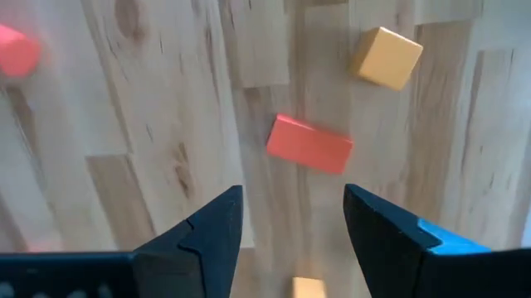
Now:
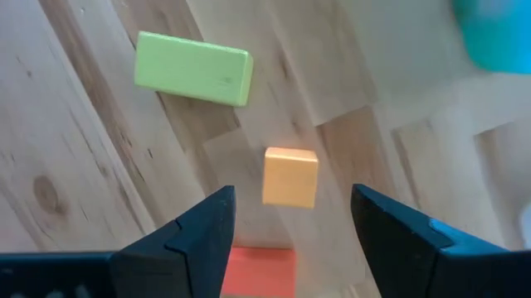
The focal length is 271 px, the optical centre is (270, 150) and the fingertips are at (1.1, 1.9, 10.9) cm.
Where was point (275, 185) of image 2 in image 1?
[377, 58]
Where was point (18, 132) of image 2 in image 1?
out of view
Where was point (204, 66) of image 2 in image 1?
out of view
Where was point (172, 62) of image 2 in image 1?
out of view
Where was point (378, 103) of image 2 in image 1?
[479, 20]
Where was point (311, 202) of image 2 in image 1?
[401, 83]
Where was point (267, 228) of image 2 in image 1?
[333, 110]
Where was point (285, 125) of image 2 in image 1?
[389, 14]
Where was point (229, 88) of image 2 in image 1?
out of view
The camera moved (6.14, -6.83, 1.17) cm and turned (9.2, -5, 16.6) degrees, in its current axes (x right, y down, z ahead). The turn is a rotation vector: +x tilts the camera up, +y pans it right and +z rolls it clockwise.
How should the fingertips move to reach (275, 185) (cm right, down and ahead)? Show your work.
Match in image 1: (377, 58)
Lens distortion: small
With the camera's turn undone = (377, 58) rotated by (-9.2, 5, -16.6) degrees = (374, 72)
Parallax in y = 72 - 185 = -113 px
Pixels from centre = 72 - 150 = -78 px
Depth = (focal length · move down - pixels from centre · move ahead) / parallax = (271 · (-6.83) - (-78) · 1.17) / (-113) = (-1850.93 - (-91.26)) / (-113) = -1759.67 / (-113) = 15.6 cm
Right of the camera = (x - centre x) · depth / focal length = (275 - 270) · 15.6 / 271 = 0.3 cm
Down from the camera = (y - centre y) · depth / focal length = (185 - 150) · 15.6 / 271 = 2.0 cm
Offset = (right, down, depth) - fingertips = (0.3, 2.0, 15.6) - (1.1, 1.9, 10.9) = (-0.8, 0.1, 4.7) cm
If I closed now, would that point be between the fingertips? no
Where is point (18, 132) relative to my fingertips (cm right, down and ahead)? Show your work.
Match in image 1: out of view, so can't triangulate
Depth by eye ≈ 18.9 cm
Right of the camera ≈ -17.9 cm
Down from the camera ≈ -1.2 cm
Offset = (right, down, depth) - fingertips = (-17.9, -1.2, 18.9) - (1.1, 1.9, 10.9) = (-19.0, -3.1, 8.0) cm
If I closed now, would that point be between the fingertips? no
